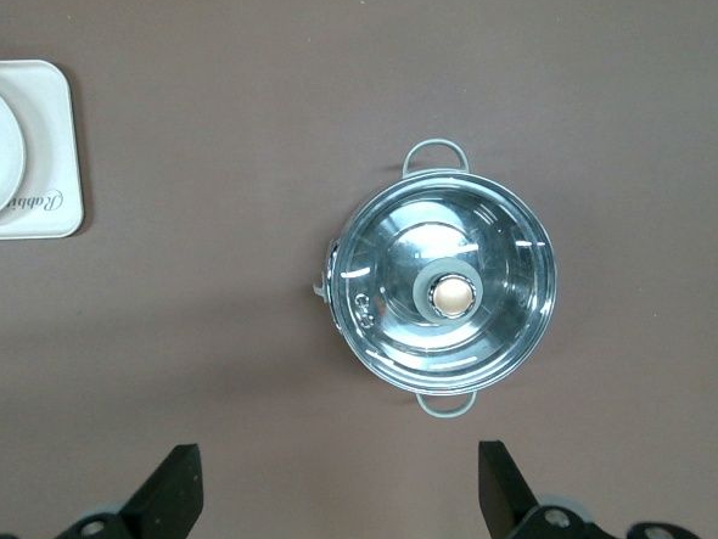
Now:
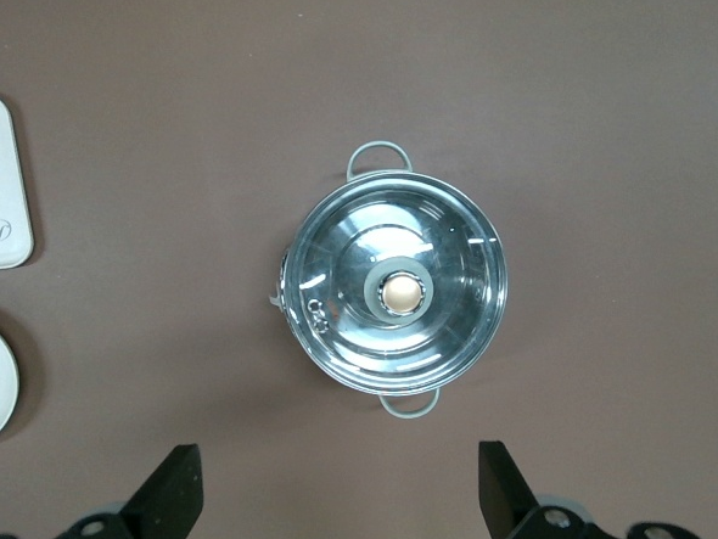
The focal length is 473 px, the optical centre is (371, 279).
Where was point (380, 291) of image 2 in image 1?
[431, 292]
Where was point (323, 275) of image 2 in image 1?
[367, 268]
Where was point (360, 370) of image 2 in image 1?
[401, 367]
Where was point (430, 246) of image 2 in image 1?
[475, 246]
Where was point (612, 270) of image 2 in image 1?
[658, 284]
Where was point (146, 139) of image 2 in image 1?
[200, 118]
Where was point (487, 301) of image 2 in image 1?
[532, 308]
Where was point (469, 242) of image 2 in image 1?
[516, 245]
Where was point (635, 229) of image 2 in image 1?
[686, 244]
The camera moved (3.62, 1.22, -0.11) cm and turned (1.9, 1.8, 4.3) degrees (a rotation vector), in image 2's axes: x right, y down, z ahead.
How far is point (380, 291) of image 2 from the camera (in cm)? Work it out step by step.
Match in image 1: (431, 292)
Lens distortion: small
Corrected for the turn = (431, 292) rotated by (-1.9, -1.8, -4.3) degrees = (417, 304)
Shift in x = 417 - 380 = 37 px
Pixels from centre = 417 - 371 = 46 px
Depth = (focal length * move right - pixels from centre * move ahead) / shift = (473 * 3.62 - 46 * (-0.11)) / 37 = (1712.26 - (-5.06)) / 37 = 1717.32 / 37 = 46.4 cm
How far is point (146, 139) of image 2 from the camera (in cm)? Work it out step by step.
Match in image 1: (200, 118)
Lens distortion: small
Corrected for the turn = (200, 118) rotated by (-1.9, -1.8, -4.3) degrees = (174, 147)
Shift in x = 174 - 146 = 28 px
Pixels from centre = 174 - 371 = -197 px
Depth = (focal length * move right - pixels from centre * move ahead) / shift = (473 * 3.62 - (-197) * (-0.11)) / 28 = (1712.26 - 21.67) / 28 = 1690.59 / 28 = 60.4 cm
